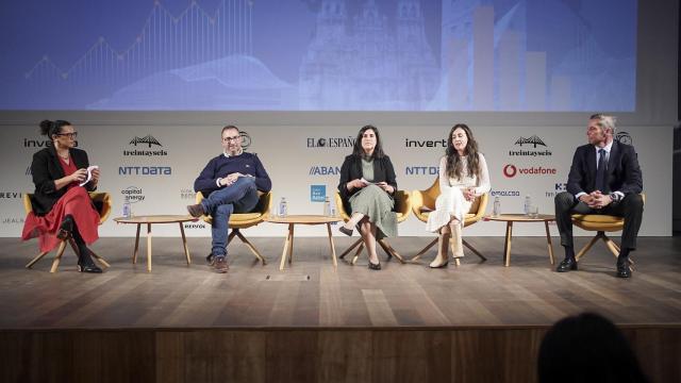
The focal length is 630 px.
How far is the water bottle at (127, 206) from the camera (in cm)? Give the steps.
Edge pixels: (127, 195), (127, 217)
Physical span ≈ 17.3 cm
Span in the image = 217 − 195 = 22 px
Distance = focal length × physical span / span in the image = 630 × 17.3 / 22 = 495.4 cm
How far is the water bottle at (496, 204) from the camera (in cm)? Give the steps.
Edge pixels: (497, 195), (495, 216)
Physical span ≈ 17.6 cm
Span in the image = √((497 − 495)² + (216 − 195)²) = 21 px
Distance = focal length × physical span / span in the image = 630 × 17.6 / 21 = 528.0 cm
